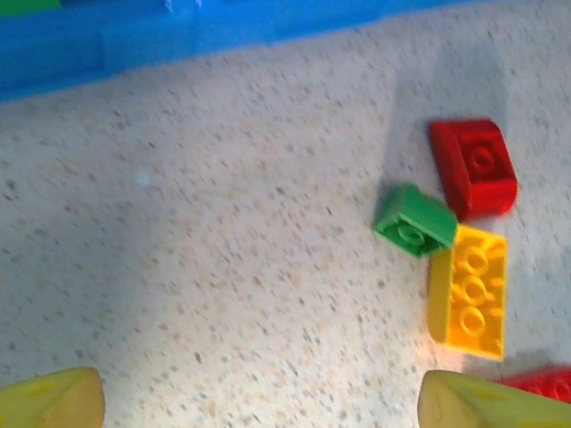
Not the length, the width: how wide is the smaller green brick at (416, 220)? ~40 millimetres
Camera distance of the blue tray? ~178 millimetres
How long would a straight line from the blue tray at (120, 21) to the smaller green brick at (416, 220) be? ~163 millimetres
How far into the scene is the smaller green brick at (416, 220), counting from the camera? ~213 millimetres
